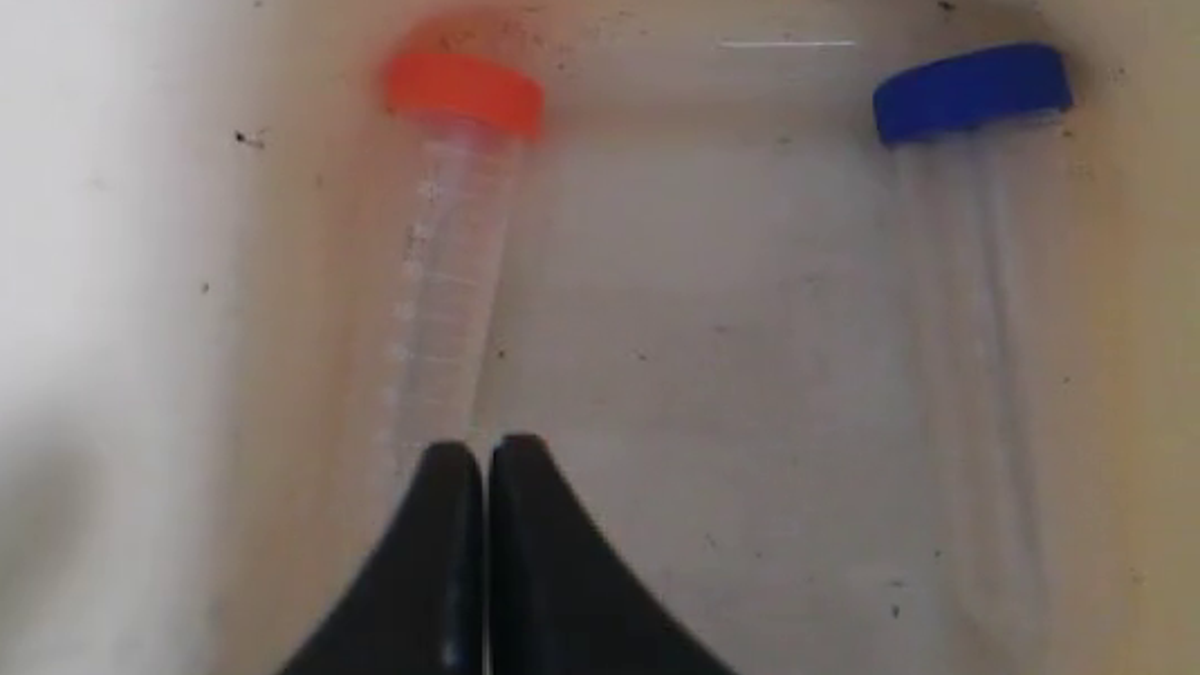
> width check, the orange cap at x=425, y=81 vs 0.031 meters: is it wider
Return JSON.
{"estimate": false}
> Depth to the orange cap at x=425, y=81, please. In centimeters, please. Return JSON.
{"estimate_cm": 23.4}
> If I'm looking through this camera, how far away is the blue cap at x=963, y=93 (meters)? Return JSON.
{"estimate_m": 0.205}
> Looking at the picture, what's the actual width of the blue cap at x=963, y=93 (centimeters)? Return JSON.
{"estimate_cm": 1.4}
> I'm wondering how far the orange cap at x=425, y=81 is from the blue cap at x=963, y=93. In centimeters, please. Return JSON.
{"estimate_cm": 10.5}
